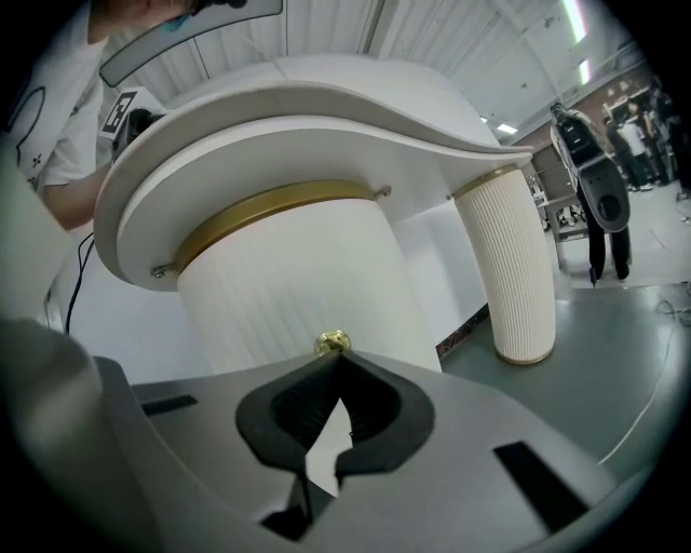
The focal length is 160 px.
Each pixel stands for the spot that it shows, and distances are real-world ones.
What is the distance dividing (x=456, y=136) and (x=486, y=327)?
1019 mm

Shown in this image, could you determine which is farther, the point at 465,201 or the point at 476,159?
the point at 465,201

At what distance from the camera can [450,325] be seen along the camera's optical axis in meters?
0.78

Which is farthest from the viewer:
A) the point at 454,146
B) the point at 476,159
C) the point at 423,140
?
the point at 476,159

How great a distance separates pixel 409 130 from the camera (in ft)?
0.44

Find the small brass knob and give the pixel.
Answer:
(332, 345)

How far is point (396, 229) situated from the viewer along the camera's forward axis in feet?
2.54

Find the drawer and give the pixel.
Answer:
(293, 282)

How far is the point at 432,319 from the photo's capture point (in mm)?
765

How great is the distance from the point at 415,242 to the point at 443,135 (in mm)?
675

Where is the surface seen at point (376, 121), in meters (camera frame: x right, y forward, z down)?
(0.029, 0.112, -0.133)

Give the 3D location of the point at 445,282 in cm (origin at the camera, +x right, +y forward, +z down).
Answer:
(55.1, 79.8, 5.4)

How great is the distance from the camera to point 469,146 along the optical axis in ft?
0.65

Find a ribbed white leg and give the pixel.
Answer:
[510, 271]

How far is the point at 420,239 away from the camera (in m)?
0.80

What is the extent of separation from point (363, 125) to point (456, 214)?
1.04 metres

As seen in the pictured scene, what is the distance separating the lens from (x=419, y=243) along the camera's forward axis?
2.599 feet

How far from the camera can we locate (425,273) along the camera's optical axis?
0.78 m

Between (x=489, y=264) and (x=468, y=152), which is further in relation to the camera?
(x=489, y=264)

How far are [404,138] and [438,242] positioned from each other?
2.683 ft
